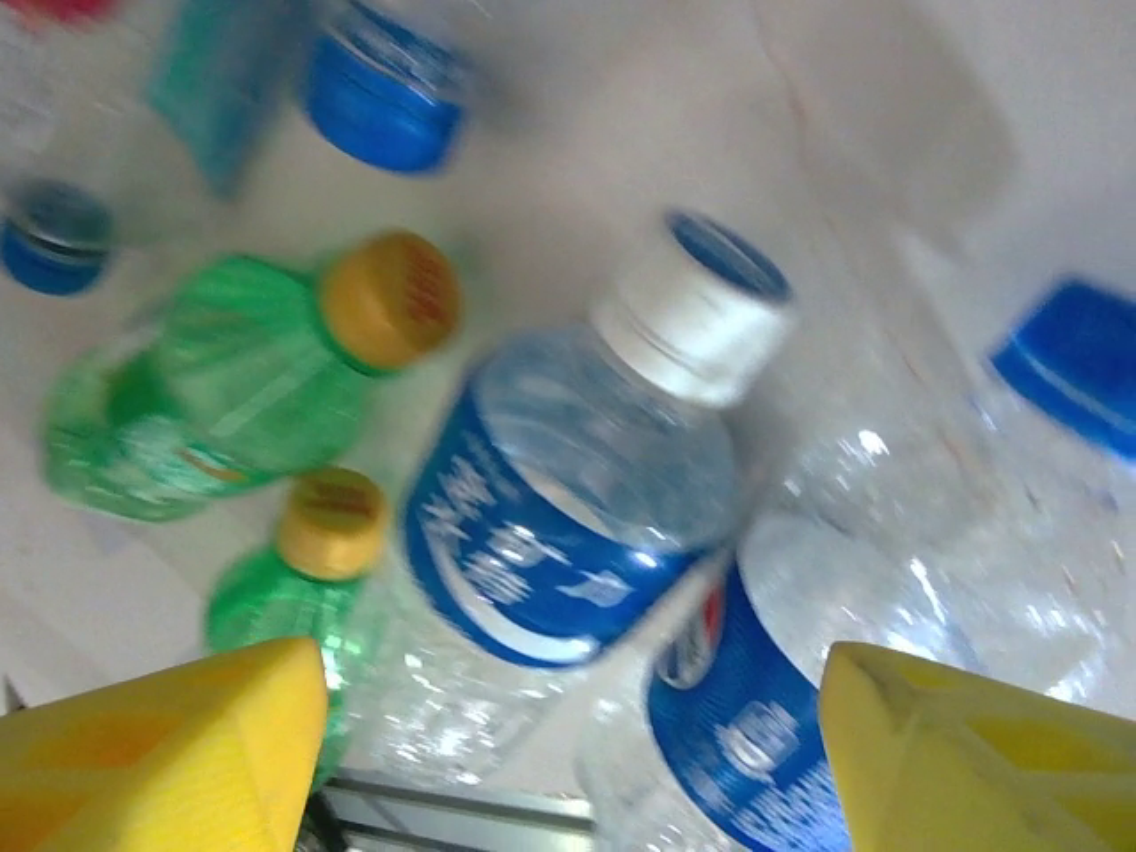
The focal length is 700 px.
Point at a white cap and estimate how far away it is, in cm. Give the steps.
Position in the image: (696, 318)
Edges: (647, 378), (750, 245)
Size in the image = sqrt((750 - 647)^2 + (378 - 245)^2) = 168 px
Real size ≈ 2.9 cm
Distance = focal length * real size / size in the image = 700 * 2.9 / 168 = 12.1 cm
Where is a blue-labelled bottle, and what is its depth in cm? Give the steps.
Position in the image: (577, 483)
Edges: (458, 396), (657, 598)
Size in the image = sqrt((657 - 458)^2 + (598 - 396)^2) = 284 px
Real size ≈ 5.4 cm
Distance = focal length * real size / size in the image = 700 * 5.4 / 284 = 13.3 cm
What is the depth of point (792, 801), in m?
0.123
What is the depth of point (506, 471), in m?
0.122
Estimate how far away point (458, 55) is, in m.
0.161
